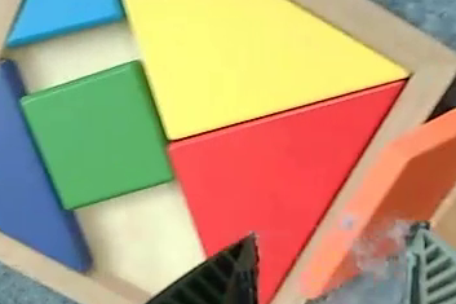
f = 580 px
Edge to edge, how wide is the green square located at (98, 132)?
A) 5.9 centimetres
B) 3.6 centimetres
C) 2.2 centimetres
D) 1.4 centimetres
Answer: B)
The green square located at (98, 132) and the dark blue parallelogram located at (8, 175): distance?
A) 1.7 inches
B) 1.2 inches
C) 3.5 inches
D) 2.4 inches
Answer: B)
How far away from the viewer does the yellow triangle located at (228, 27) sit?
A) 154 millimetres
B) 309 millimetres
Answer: A)
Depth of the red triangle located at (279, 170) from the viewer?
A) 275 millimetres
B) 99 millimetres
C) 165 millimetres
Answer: C)
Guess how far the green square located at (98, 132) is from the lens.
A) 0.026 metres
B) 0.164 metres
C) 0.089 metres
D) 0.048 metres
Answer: B)
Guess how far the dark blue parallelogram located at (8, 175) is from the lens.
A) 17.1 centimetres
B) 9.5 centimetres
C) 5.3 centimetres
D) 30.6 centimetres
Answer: A)
